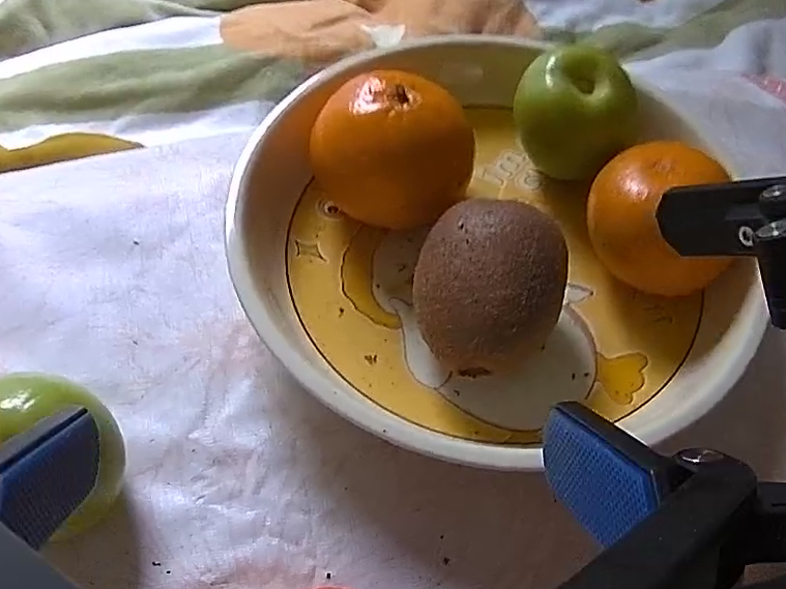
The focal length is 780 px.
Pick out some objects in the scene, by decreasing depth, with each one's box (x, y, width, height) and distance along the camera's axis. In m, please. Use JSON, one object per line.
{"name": "yellow plate", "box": [226, 36, 541, 434], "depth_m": 0.281}
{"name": "green apple", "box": [513, 43, 125, 137], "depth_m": 0.278}
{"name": "orange fruit", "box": [309, 70, 166, 161], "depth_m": 0.268}
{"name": "orange fruit", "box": [587, 141, 143, 157], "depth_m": 0.253}
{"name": "brown kiwi fruit", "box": [413, 199, 156, 174], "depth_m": 0.233}

